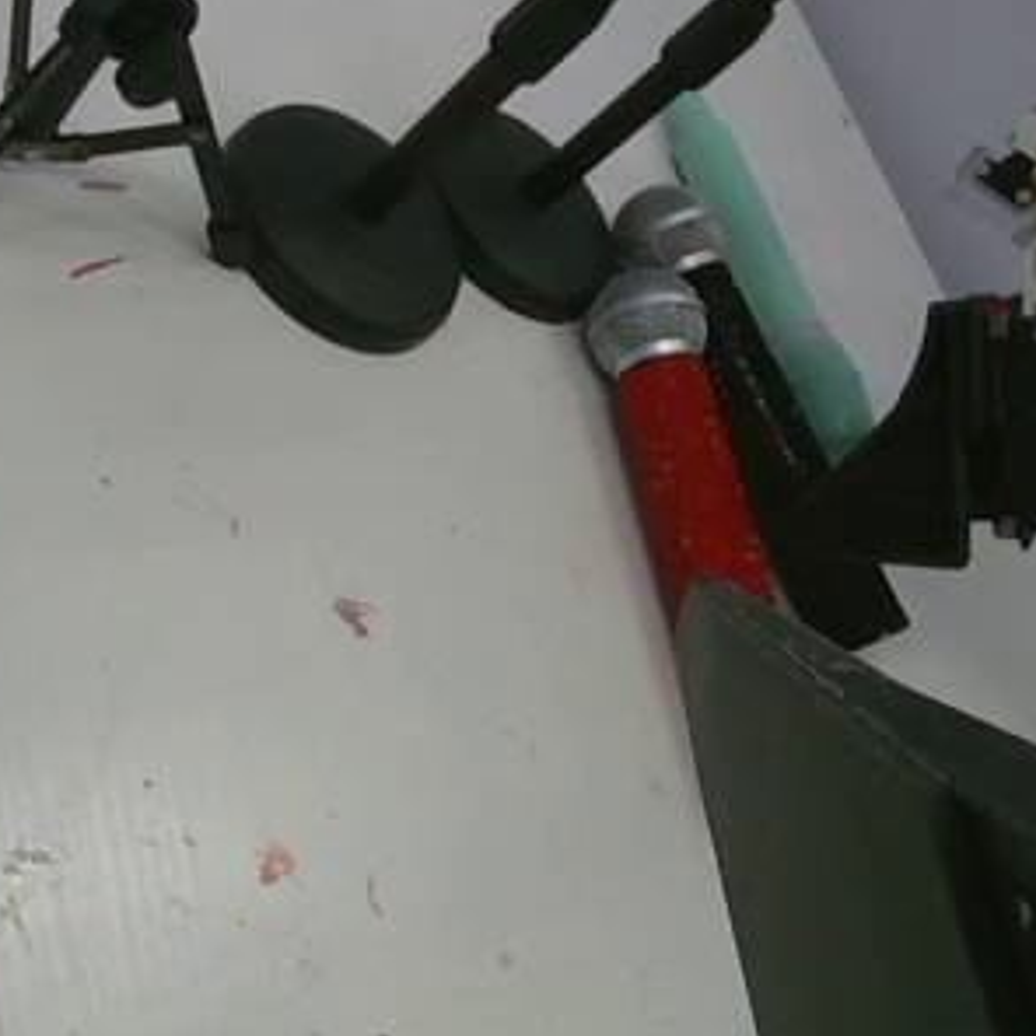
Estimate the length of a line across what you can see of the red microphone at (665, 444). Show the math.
True size ≈ 4.1 cm
Edges: (627, 454), (725, 429)
Size in pixels = √((725 − 627)² + (454 − 429)²) = 101 px
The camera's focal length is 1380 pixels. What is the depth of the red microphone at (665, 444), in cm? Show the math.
Distance from the camera = focal length × true size / size in pixels = 1380 × 4.1 / 101 = 56.0 cm
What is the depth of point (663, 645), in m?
0.543
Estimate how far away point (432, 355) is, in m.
0.545
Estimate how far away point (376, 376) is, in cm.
51.9
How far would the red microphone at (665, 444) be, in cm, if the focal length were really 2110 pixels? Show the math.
Distance from the camera = focal length × true size / size in pixels = 2110 × 4.1 / 101 = 85.7 cm
